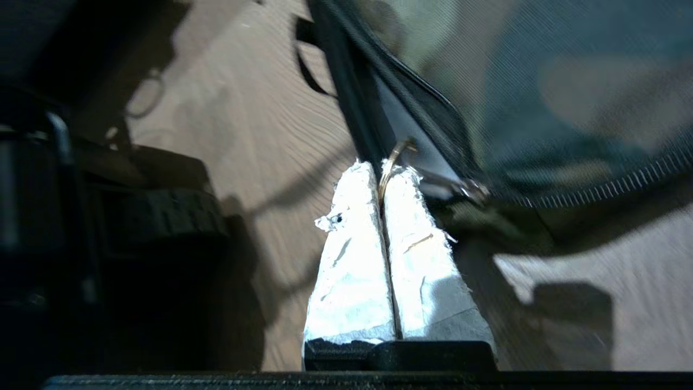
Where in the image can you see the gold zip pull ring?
(392, 154)

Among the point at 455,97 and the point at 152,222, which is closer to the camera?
the point at 455,97

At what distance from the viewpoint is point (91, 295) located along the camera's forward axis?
25.1cm

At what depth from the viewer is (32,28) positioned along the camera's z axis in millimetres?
546

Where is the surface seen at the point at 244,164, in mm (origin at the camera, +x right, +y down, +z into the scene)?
(-135, -40, 452)

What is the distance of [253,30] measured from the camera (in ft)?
1.587

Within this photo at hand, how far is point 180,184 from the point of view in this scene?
0.509 m

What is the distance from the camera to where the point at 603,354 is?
256mm

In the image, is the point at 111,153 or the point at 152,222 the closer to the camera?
the point at 152,222

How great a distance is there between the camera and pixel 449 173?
16.8 centimetres

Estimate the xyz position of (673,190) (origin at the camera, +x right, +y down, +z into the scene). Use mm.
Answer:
(233, -4, 249)

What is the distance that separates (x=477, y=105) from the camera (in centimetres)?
16.1

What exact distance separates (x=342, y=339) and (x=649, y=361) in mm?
287

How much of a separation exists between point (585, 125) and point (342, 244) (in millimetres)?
117

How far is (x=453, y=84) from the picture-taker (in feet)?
0.549

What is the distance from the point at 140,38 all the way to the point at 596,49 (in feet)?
2.351

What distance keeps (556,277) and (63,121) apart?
0.440 meters
